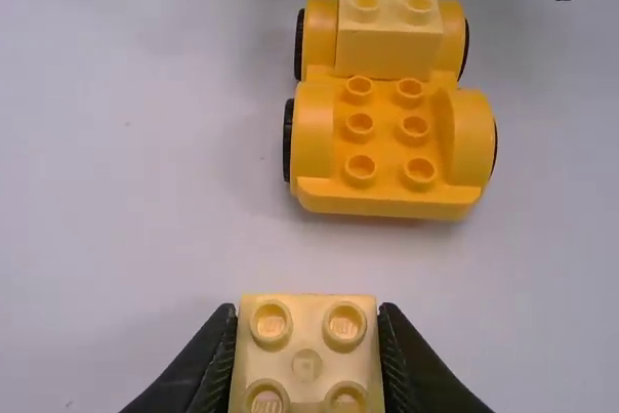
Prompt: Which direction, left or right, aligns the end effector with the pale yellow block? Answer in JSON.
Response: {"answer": "right"}

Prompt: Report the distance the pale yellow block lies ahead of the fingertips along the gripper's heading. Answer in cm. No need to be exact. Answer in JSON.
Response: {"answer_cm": 6}

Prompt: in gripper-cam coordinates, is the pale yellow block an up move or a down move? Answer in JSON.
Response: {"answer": "up"}

